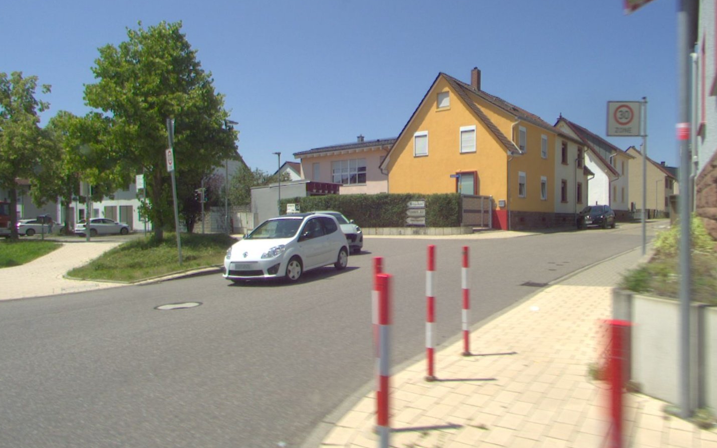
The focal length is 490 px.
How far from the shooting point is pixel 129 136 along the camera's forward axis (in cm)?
1702

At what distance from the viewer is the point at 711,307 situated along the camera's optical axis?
11.3ft

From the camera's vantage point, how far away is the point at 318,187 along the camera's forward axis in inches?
1372

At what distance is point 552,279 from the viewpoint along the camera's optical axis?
10296mm

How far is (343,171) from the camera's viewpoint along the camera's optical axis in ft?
136

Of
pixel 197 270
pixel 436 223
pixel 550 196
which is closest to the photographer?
pixel 197 270

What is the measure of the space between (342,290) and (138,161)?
472 inches

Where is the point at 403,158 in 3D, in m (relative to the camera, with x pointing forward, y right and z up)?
(33.44, 3.12, 4.30)

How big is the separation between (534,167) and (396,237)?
38.9ft

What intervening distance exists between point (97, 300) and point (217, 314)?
11.7 ft

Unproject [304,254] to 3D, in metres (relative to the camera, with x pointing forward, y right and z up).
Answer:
(11.14, -1.20, -0.66)

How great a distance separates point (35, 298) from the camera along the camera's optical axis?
11.0 meters

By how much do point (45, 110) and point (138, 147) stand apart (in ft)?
49.0

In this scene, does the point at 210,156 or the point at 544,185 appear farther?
the point at 544,185

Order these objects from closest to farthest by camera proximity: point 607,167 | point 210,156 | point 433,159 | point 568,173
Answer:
point 210,156 < point 433,159 < point 568,173 < point 607,167

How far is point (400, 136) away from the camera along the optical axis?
33.4m

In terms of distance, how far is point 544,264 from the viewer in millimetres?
12776

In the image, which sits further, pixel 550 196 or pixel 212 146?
pixel 550 196

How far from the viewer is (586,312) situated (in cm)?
662

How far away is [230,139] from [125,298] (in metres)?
9.73

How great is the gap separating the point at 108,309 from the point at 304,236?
4186 millimetres

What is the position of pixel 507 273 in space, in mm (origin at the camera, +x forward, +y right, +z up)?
(11232, 3467, -1109)

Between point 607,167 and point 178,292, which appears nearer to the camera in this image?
point 178,292
